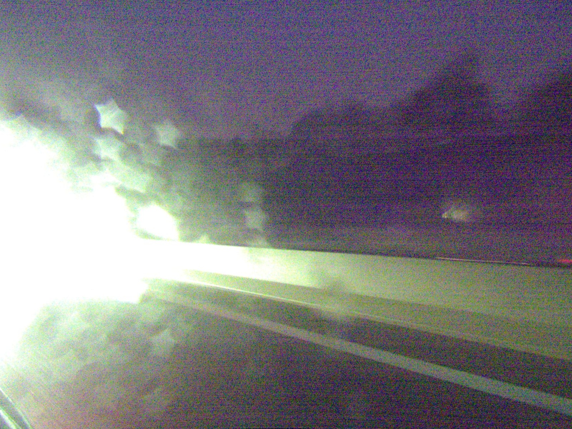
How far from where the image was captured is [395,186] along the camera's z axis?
3396 cm

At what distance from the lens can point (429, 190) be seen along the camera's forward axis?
3209 centimetres

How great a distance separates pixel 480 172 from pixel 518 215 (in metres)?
11.1

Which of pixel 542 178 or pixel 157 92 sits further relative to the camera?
pixel 542 178

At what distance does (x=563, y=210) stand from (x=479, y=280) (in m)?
26.4

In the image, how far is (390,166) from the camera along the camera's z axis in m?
44.4

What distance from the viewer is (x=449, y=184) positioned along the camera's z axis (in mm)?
32755

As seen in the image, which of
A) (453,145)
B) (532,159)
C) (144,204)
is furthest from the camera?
(144,204)

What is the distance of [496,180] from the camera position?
29587mm

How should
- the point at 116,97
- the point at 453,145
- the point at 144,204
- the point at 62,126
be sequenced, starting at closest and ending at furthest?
the point at 62,126 → the point at 116,97 → the point at 453,145 → the point at 144,204

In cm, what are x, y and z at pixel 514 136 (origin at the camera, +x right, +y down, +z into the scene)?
(2257, -748, 3599)

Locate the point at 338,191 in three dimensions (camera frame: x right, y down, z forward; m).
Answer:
(5.68, -2.39, 38.84)

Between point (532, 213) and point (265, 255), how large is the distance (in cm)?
2633

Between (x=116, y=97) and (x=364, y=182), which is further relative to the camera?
(x=364, y=182)

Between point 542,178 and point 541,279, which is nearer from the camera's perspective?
point 541,279

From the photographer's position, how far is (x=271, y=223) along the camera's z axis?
42233 mm

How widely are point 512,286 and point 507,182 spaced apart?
29.9 metres

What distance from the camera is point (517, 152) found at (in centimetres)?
3577

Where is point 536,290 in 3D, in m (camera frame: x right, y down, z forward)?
(2.80, 0.82, 4.08)

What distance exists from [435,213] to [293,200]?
18.1m

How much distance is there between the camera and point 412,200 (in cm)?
3278

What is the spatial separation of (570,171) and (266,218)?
28811 mm

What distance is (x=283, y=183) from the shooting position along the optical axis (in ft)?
149
